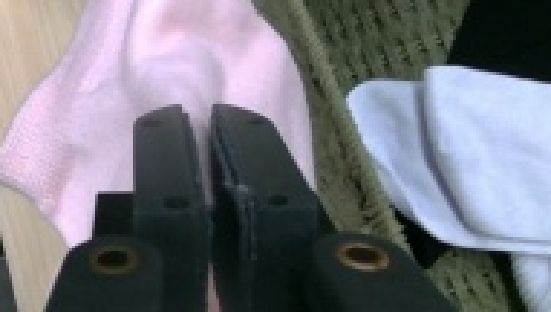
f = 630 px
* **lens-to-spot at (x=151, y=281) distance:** 0.067 meters.
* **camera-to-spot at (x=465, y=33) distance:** 0.381 meters.
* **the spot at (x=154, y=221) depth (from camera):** 0.079 meters.
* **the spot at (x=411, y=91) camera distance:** 0.345 meters.
